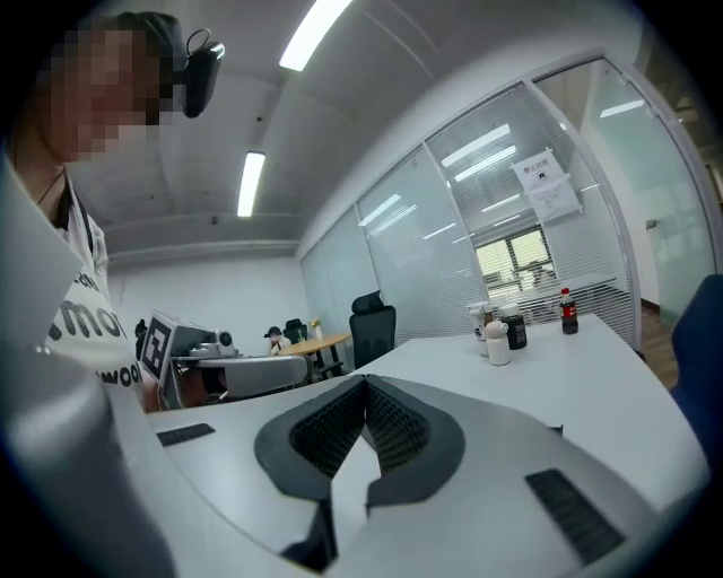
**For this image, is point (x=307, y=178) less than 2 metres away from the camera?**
no

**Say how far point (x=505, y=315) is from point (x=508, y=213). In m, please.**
0.932 metres

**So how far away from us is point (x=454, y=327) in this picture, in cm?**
136.3 centimetres

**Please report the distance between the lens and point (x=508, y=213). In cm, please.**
93.8 centimetres

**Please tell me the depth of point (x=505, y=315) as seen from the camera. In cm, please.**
49.7 centimetres

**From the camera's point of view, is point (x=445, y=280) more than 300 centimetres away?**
no

